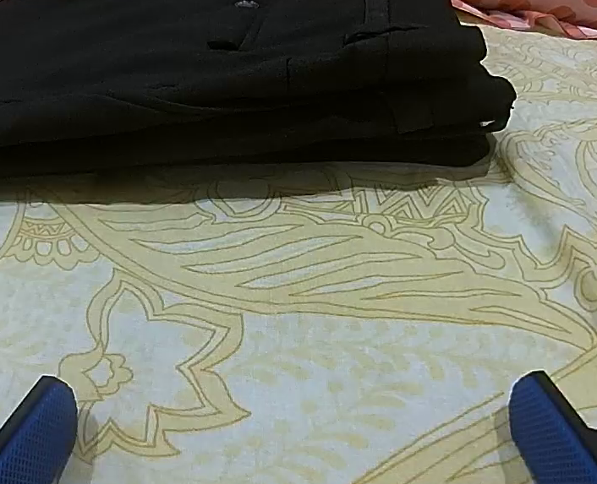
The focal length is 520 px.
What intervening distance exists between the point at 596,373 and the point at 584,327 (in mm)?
16

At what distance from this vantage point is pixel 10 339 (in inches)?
5.10

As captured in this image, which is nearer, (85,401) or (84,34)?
(85,401)

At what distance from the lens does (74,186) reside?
0.617 ft

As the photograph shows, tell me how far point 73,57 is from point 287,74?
0.137 m

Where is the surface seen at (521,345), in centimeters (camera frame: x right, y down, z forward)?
(5.9, 2.8, 12.8)

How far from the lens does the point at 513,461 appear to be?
103mm

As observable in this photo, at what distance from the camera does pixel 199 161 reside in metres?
0.183

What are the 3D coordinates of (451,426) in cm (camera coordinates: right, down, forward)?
(3.5, 4.2, 11.1)

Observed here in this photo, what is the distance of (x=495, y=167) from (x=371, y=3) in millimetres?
113

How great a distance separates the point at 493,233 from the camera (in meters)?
0.166

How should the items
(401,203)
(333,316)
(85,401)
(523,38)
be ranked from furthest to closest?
(523,38), (401,203), (333,316), (85,401)

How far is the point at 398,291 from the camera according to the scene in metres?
0.145

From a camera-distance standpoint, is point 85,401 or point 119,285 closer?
point 85,401

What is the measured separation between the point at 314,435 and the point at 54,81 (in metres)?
0.188

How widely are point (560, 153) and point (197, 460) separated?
7.56 inches

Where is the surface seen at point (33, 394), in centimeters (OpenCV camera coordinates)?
(-5.6, 3.2, 9.7)

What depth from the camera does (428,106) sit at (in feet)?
0.565

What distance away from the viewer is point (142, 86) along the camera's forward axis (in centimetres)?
16.9

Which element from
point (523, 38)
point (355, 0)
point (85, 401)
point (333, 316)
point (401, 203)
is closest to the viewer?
point (85, 401)

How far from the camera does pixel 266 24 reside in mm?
237

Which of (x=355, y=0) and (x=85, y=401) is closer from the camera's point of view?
(x=85, y=401)
